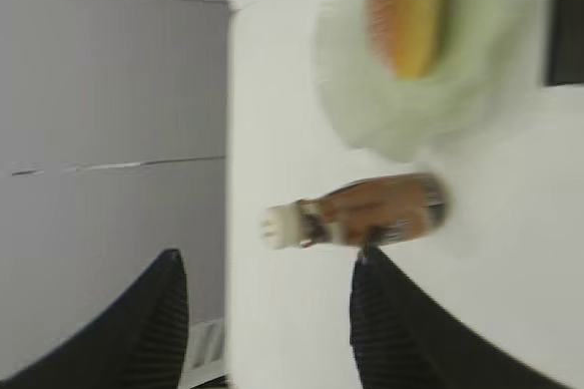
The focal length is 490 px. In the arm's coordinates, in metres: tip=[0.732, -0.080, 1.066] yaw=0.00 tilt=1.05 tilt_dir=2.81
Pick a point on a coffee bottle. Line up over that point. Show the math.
Coffee bottle: pixel (369, 219)
Where the gripper would land: right of the picture
Error right in the picture ≈ -0.178 m
Error up in the picture ≈ -0.061 m
Picture right, in the arm's axes = (cos(yaw), sin(yaw)) = (cos(0.00), sin(0.00)) = (1.000, 0.000)
Picture up, in the arm's axes = (-sin(yaw), cos(yaw)) = (0.000, 1.000)
Move = error right · picture right + error up · picture up = -0.178 · (1.000, 0.000) + (-0.061) · (0.000, 1.000) = (-0.178, -0.061) m
New position = tip + move = (0.732, -0.080) + (-0.178, -0.061) = (0.554, -0.141) m
Distance to move = √((-0.178)² + (-0.061)²) = 0.188 m
Already lined up (within 0.02 m)? 0.188 ≥ 0.02, so no
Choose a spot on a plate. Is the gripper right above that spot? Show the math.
Plate: pixel (419, 87)
Where the gripper would land: right of the picture
Error right in the picture ≈ -0.200 m
Error up in the picture ≈ 0.043 m
Picture right, in the arm's axes = (cos(yaw), sin(yaw)) = (cos(0.00), sin(0.00)) = (1.000, 0.000)
Picture up, in the arm's axes = (-sin(yaw), cos(yaw)) = (0.000, 1.000)
Move = error right · picture right + error up · picture up = -0.200 · (1.000, 0.000) + 0.043 · (0.000, 1.000) = (-0.200, 0.043) m
New position = tip + move = (0.732, -0.080) + (-0.200, 0.043) = (0.532, -0.037) m
Distance to move = √((-0.200)² + 0.043²) = 0.205 m
Lined up (within 0.02 m)? 0.205 ≥ 0.02, so no
